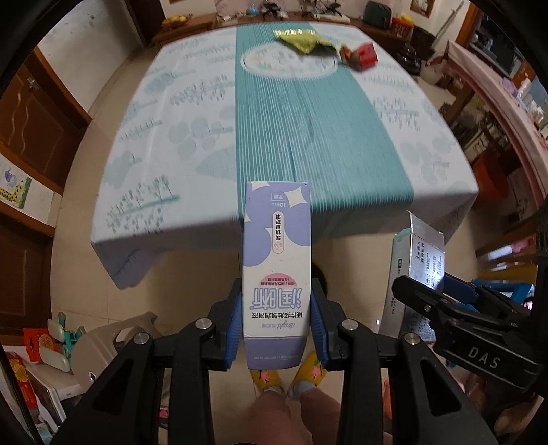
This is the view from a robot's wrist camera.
From where the picture was taken, point (446, 287) is about 0.143 m away.
In the real scene, point (167, 194) and point (330, 231) are separated by 0.230 m, point to point.
Of point (330, 231) and point (167, 194), the shallower in depth is point (167, 194).
The depth of point (228, 218) is 0.231 m.
The distance from the camera to point (227, 168) is 0.248 m.
The distance between the lens and point (329, 146) is 0.253 m.
The estimated depth of point (433, 155) from the camera is 0.250 m.
